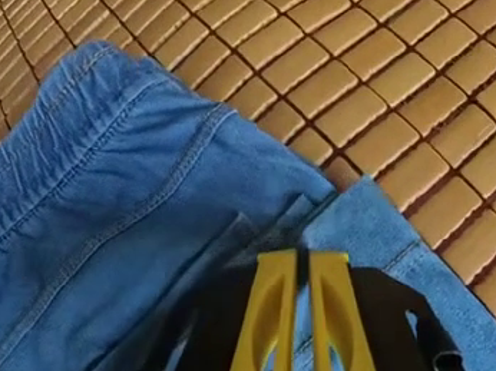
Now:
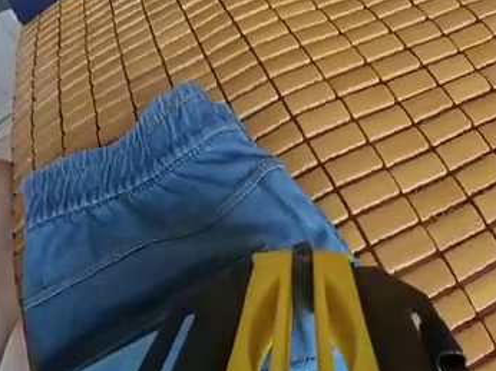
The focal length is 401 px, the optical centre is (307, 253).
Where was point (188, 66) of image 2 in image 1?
[95, 28]
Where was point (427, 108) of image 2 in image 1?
[391, 3]
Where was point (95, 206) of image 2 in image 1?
[22, 223]
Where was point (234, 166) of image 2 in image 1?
[176, 126]
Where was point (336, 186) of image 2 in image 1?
[308, 119]
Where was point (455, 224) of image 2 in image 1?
[462, 131]
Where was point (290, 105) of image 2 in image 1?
[225, 36]
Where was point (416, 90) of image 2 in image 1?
out of view
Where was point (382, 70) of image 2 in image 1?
out of view
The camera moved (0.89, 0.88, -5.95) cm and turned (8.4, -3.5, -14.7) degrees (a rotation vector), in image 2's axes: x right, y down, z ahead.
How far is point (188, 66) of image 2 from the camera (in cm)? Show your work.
Same point in image 1: (95, 28)
Lens distortion: too large to triangulate
Depth ~ 38.1 cm
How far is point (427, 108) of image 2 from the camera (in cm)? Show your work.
Same point in image 1: (391, 3)
Lens distortion: too large to triangulate
Depth ~ 32.1 cm
